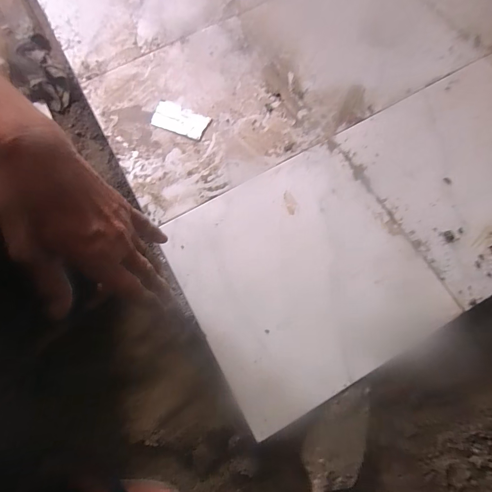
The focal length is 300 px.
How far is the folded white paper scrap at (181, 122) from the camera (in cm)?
63.1
